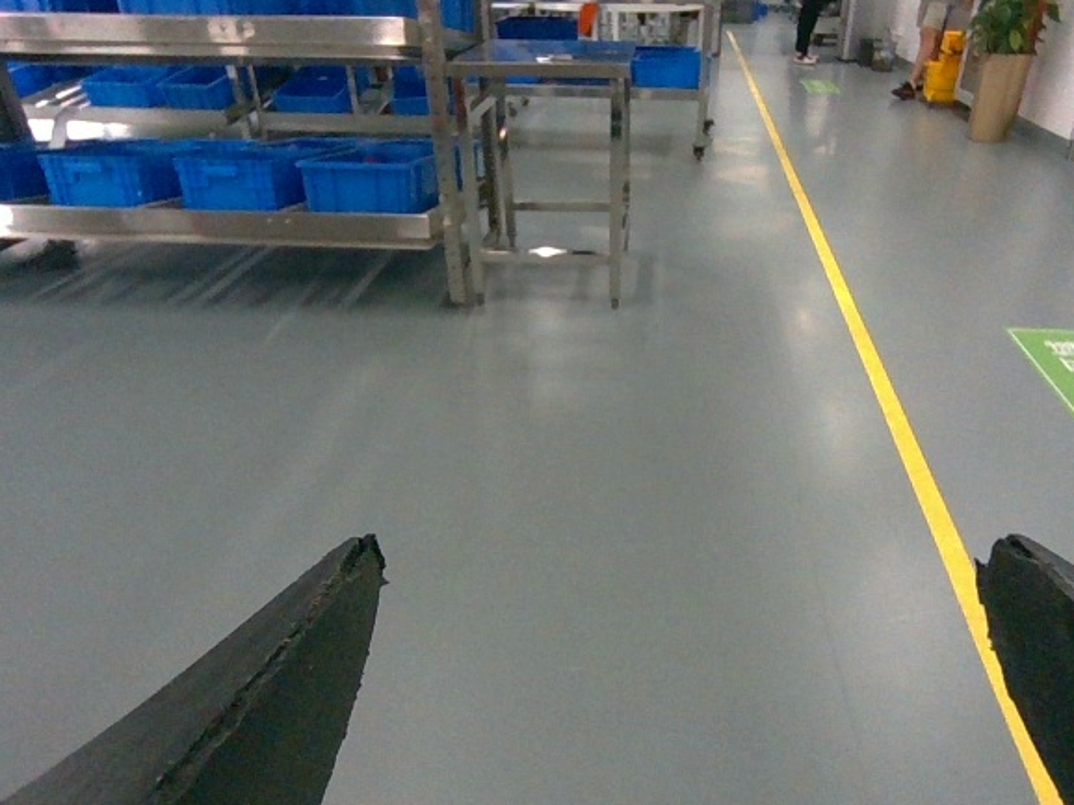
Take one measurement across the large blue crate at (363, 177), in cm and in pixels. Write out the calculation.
True size ≈ 39.5 cm
Edge pixels: (303, 177), (435, 177)
Size in the image = 435 − 303 = 132 px
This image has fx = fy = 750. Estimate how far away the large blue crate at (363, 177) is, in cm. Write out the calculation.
Depth = focal length × true size / size in the image = 750 × 39.5 / 132 = 224.4 cm
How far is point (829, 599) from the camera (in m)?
1.408
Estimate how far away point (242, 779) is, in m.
0.070
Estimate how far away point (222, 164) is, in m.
2.287
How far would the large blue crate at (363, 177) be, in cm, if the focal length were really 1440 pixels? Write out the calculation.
Depth = focal length × true size / size in the image = 1440 × 39.5 / 132 = 430.9 cm
